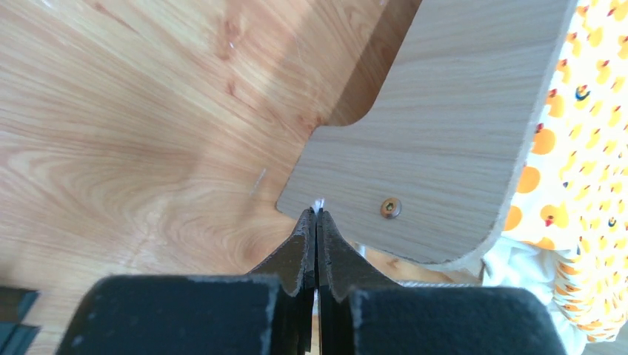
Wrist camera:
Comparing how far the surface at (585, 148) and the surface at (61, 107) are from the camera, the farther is the surface at (585, 148).
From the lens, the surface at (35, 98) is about 14 centimeters away.
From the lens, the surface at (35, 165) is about 15 centimeters away.
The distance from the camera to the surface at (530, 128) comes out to 15 centimeters.
